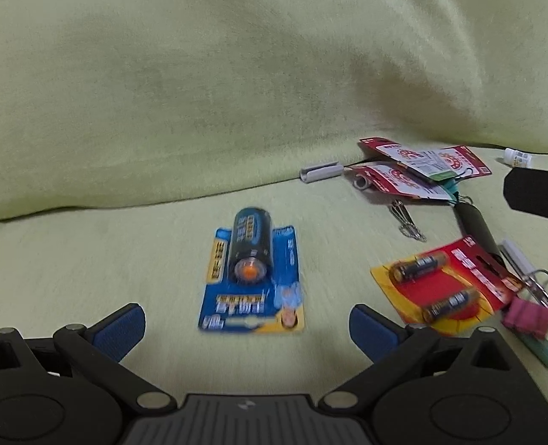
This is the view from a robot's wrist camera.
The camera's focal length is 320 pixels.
depth of the point at (x=76, y=278)
=> 23.3 centimetres.
How far back from the lens is the red battery card at (x=445, y=285)?
=> 21.5 centimetres.
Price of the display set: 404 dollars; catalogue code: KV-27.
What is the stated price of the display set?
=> 404 dollars
Report the point-to-point distance between the surface at (x=195, y=7) and the blue battery card at (x=251, y=310).
=> 26.5 centimetres.
What distance separates the red-and-white tags at (x=417, y=165) from the camera?
=> 33.5 centimetres.
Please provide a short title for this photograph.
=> Assorted small items on pale fabric
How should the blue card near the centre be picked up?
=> Grip it gently by its edges so that the card does not bend and the item on it stays in place.
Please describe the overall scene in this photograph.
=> A pale, greenish-beige cloth covers the surface and rises behind it. A blue card bearing a dark cylindrical item lies near the centre, while colourful cards, packets and small objects are gathered on the right. Dark gripper parts with bluish tips are visible along the lower edge.
